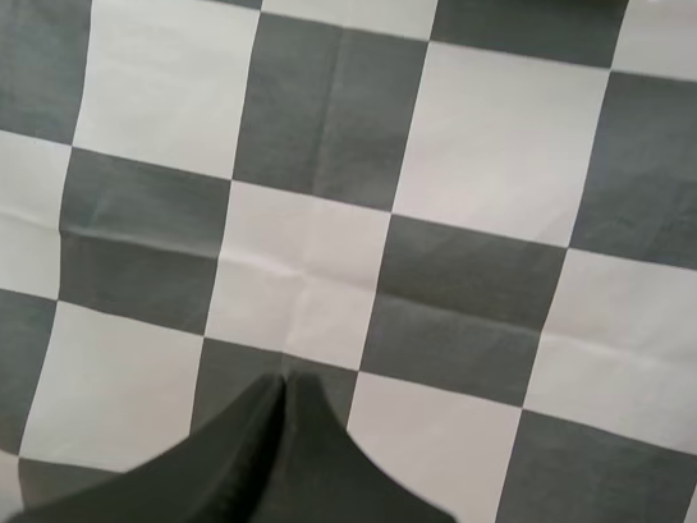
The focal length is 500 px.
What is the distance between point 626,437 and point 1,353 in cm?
60.8

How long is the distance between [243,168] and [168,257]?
115mm

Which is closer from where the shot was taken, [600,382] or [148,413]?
[600,382]

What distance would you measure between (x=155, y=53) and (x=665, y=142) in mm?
462

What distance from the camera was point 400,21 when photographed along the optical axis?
1.435 feet

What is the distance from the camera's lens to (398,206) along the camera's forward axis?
1.495 ft

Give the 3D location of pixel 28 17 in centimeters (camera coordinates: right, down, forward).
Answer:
(-29.9, -22.8, 45.4)

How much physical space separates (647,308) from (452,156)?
0.22 meters

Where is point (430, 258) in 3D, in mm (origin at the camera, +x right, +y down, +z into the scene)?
(75, -2, 457)

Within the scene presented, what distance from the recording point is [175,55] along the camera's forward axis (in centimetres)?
45.6

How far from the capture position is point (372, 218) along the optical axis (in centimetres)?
46.0

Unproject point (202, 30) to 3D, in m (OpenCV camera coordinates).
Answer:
(-0.135, -0.214, 0.452)

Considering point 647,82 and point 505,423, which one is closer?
point 647,82

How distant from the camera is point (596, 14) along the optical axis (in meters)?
0.42

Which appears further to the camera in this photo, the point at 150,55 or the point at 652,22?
the point at 150,55

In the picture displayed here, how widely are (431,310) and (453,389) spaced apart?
0.260 feet

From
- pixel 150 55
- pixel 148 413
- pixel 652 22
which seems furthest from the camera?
pixel 148 413

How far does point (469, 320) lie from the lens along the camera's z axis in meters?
0.46

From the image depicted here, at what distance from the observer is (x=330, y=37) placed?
445mm

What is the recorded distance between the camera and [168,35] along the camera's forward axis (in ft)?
1.49

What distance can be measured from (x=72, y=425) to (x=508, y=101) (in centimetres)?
52.4

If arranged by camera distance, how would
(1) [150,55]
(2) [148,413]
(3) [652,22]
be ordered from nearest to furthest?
(3) [652,22], (1) [150,55], (2) [148,413]

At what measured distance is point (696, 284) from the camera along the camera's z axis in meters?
0.43
